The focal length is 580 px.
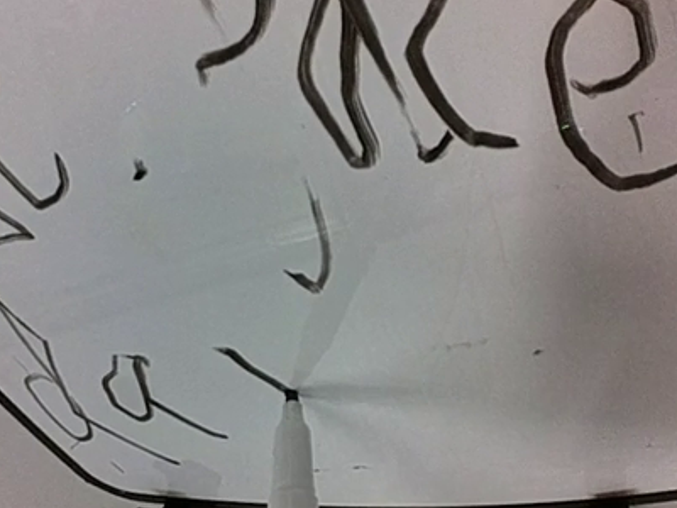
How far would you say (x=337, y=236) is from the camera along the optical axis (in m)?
0.103

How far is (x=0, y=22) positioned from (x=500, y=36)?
0.079 metres

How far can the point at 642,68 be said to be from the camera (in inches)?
2.86

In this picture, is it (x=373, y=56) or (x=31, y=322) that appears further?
(x=31, y=322)

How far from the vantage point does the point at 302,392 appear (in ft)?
0.451

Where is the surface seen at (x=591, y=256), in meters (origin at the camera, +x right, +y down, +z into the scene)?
(0.044, 0.000, 0.096)

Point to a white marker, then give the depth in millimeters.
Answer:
[288, 491], 104 millimeters

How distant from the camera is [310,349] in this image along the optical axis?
12.6cm

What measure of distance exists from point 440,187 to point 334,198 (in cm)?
1.8

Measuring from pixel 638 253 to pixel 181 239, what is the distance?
0.085 meters

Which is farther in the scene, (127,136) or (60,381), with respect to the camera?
(60,381)

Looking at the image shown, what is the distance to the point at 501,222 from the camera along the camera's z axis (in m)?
0.095

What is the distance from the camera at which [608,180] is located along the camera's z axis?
0.281ft

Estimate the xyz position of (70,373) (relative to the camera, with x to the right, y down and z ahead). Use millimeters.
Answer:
(-76, 33, 152)

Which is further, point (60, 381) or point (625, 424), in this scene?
point (60, 381)

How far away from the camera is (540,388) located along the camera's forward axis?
4.81 inches

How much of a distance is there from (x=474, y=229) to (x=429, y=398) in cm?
5.1

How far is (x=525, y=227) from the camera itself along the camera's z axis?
0.095m
